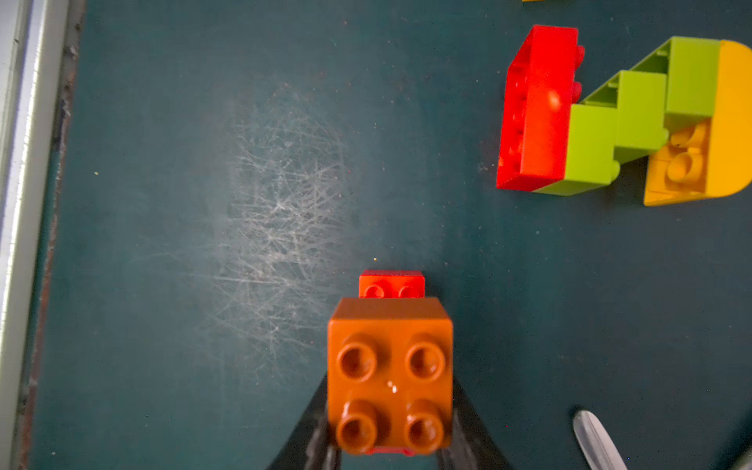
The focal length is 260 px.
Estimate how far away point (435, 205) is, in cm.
14.9
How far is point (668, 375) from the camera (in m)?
0.139
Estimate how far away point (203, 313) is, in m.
0.153
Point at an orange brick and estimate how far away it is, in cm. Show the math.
Pixel: (390, 337)
Edge pixels: (328, 376), (452, 376)
Apparent size = 452 - 328 = 124 px
Actual size ≈ 3.1 cm
Distance = focal length × actual size / apparent size = 260 × 3.1 / 124 = 6.5 cm
